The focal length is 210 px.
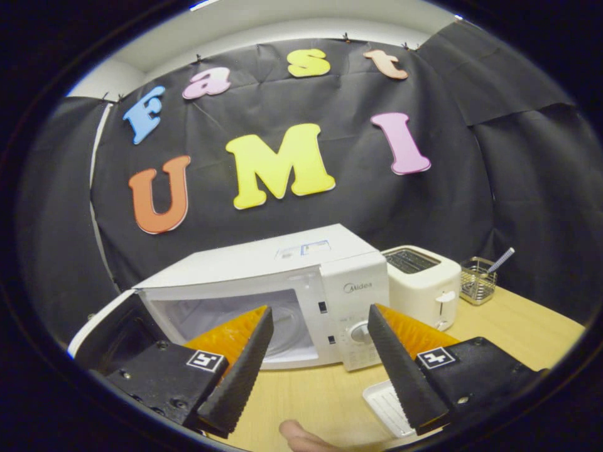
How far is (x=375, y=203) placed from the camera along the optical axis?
64.1 cm

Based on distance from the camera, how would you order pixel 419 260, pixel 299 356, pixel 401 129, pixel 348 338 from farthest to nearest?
pixel 401 129
pixel 419 260
pixel 299 356
pixel 348 338

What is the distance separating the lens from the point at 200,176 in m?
0.635

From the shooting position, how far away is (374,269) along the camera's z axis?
0.746ft

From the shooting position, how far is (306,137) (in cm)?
64.5

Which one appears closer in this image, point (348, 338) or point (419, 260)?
point (348, 338)

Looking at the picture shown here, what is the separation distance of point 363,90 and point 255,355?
0.934 m

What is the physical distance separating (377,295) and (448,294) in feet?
0.568

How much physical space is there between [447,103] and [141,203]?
1455 millimetres

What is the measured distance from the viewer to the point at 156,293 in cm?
26.2

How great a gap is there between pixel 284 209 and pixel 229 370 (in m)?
0.608

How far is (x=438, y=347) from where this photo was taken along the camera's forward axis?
0.215ft

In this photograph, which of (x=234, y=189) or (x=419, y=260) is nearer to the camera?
(x=419, y=260)

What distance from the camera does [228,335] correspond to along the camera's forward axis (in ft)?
0.316

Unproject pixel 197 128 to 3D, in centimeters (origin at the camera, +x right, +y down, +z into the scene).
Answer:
(-41.8, -44.1, 63.1)

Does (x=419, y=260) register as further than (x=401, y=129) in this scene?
No

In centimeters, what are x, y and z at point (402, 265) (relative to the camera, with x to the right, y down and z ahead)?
(21.5, 9.4, 37.8)

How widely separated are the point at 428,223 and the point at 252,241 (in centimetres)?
65.1

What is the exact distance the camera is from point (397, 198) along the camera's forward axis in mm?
641

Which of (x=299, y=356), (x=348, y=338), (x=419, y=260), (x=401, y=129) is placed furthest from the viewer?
(x=401, y=129)

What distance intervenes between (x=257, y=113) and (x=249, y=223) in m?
0.478

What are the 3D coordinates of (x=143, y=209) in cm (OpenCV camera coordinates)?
(-63.1, -7.9, 61.3)

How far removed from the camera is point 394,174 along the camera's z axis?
634mm
